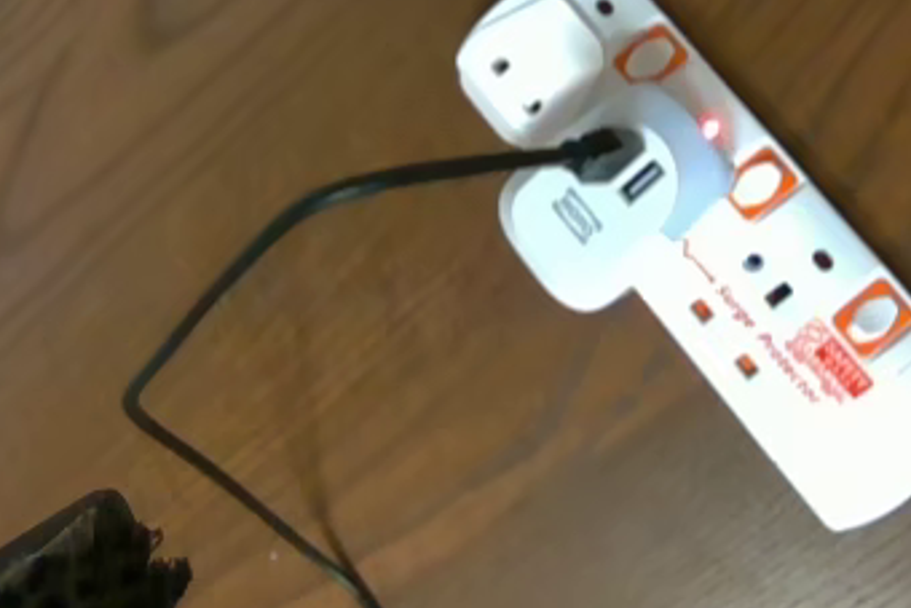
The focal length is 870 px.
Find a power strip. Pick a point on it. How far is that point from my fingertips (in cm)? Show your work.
Where the fingertips would meet: pixel (547, 540), depth ~ 9.5 cm
Power strip: pixel (703, 226), depth ~ 28.3 cm
Ahead = object depth - fingertip depth = 28.3 - 9.5 = 18.8 cm
Right of the fingertips ~ 5.0 cm
Down from the fingertips ~ -3.3 cm
Straight-line distance = sqrt(ahead**2 + right**2 + down**2) = sqrt(18.8**2 + 5.0**2 + (-3.3)**2) = 19.7 cm
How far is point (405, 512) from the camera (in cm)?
34.4
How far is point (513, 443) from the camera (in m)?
0.329
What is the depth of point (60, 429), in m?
0.400
